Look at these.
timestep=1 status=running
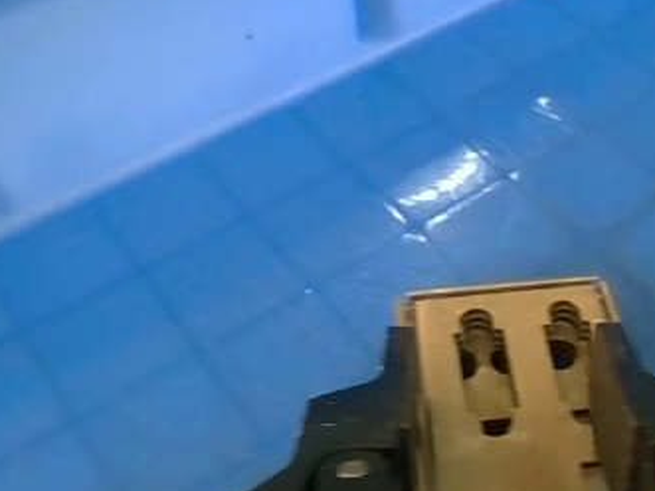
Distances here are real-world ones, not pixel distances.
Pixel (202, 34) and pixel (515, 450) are 13.6cm apart.
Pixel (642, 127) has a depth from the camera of 23.5cm.
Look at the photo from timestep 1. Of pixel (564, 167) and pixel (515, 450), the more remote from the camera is pixel (564, 167).
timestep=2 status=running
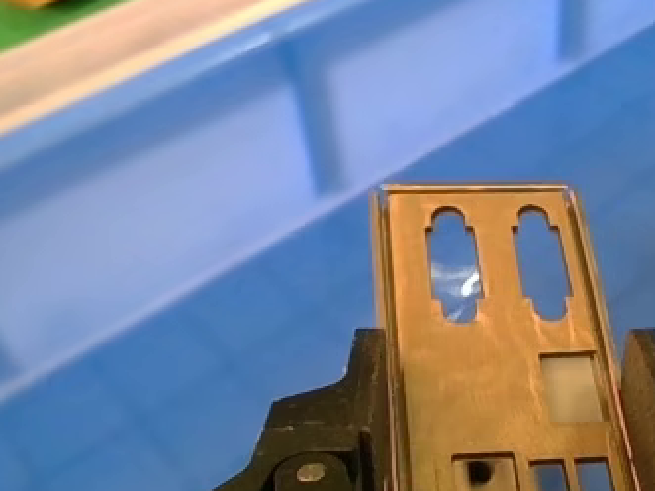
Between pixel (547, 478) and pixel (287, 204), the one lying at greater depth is pixel (287, 204).
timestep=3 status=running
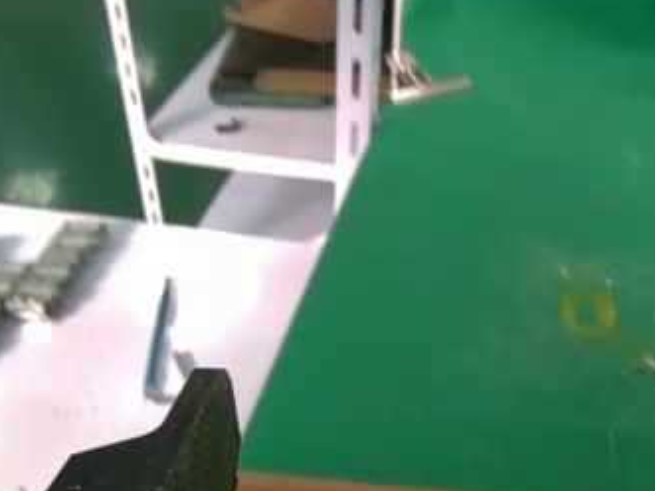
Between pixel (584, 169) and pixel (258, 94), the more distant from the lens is pixel (258, 94).
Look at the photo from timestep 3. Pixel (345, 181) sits 70.3cm from the camera.
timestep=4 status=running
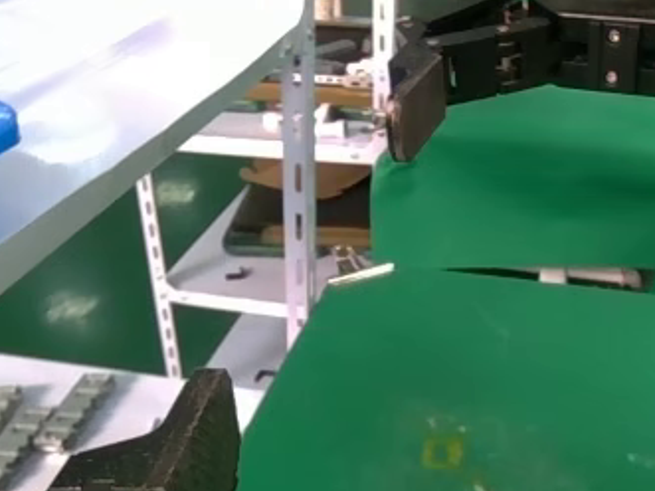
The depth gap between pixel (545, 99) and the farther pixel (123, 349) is 67.3cm.
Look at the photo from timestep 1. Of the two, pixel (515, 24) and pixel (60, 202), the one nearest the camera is pixel (60, 202).
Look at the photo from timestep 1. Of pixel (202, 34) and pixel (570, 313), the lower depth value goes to pixel (570, 313).
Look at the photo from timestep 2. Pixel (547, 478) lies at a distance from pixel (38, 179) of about 15.1cm.
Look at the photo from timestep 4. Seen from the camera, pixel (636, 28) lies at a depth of 29.6cm.
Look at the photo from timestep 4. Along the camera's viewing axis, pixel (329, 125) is 160.8cm out.
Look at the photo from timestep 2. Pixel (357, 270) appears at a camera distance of 28.0cm.
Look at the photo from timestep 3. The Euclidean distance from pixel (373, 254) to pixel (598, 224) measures 15.3cm.
